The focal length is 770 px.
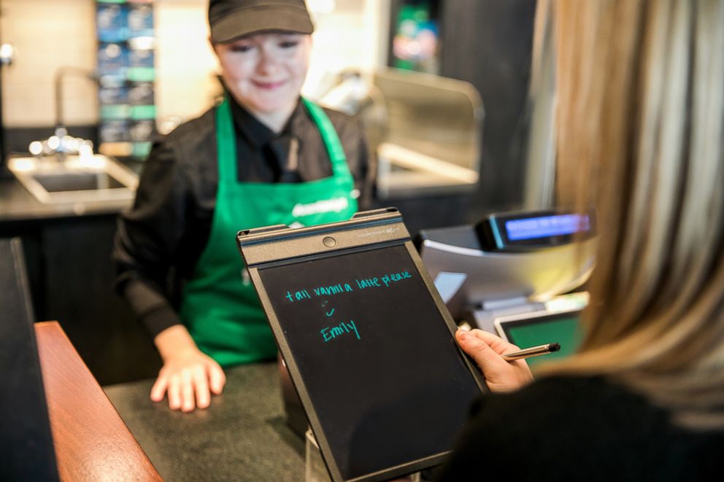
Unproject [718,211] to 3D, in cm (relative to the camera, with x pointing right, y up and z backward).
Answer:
(28, 2, -61)

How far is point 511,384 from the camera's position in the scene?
3.33ft

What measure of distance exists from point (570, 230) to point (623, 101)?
845 millimetres

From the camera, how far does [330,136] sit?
181cm

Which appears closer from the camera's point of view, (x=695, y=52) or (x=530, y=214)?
(x=695, y=52)

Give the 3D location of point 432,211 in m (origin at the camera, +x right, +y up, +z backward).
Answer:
(0.29, 0.12, -3.13)

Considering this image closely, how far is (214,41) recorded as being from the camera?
61.3 inches

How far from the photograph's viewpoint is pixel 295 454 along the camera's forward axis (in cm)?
120

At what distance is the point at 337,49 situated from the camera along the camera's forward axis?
4.09 metres

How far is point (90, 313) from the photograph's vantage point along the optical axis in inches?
103

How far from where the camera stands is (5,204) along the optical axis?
8.29 ft

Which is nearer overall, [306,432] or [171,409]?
[306,432]

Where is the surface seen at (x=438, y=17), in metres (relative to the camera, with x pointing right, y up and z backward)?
(0.44, 1.30, -4.47)

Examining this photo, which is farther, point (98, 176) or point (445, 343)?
point (98, 176)

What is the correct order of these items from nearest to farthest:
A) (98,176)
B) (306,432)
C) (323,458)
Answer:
(323,458), (306,432), (98,176)

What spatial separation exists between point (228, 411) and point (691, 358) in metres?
0.88

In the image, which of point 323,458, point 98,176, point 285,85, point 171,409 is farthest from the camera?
point 98,176

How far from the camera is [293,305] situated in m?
0.99

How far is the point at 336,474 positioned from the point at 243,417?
47cm

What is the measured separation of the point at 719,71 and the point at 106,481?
34.9 inches

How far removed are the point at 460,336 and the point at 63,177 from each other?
243 centimetres

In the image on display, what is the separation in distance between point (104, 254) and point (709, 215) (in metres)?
2.28

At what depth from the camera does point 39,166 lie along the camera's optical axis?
10.0 feet
